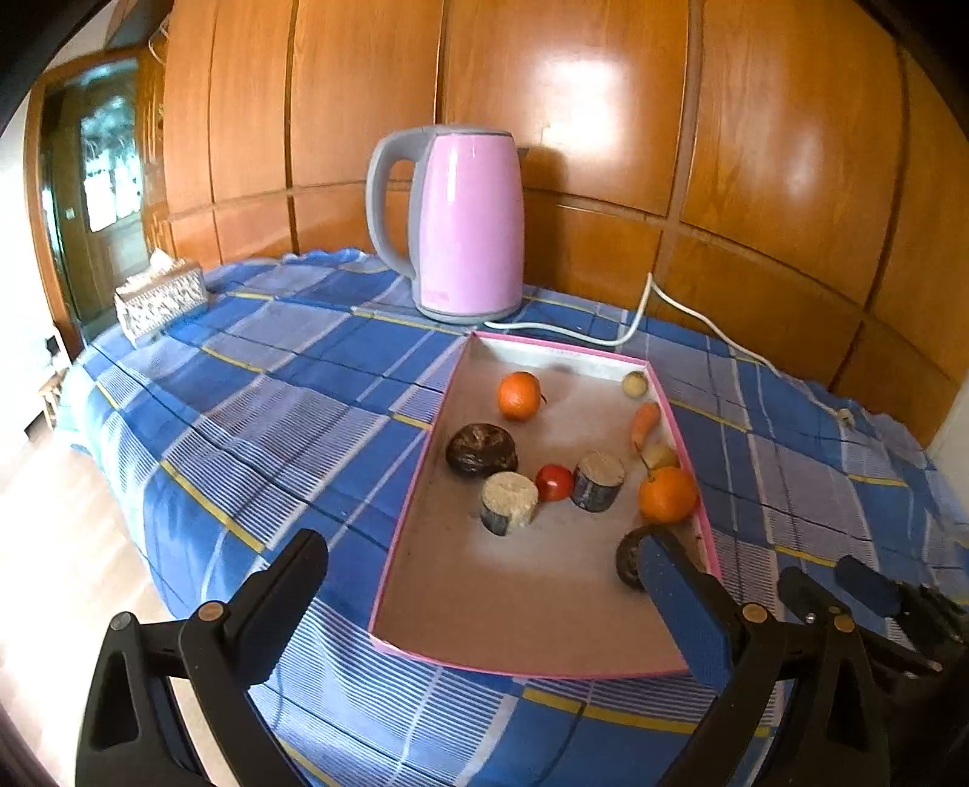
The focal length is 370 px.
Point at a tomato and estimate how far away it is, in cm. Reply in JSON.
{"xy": [553, 482], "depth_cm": 23.2}
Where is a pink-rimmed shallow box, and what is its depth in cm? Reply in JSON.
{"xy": [536, 602], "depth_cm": 18.9}
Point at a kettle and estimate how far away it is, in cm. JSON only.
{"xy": [466, 217], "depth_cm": 36.5}
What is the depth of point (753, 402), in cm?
37.6
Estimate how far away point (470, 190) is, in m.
0.348
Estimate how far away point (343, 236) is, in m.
0.673
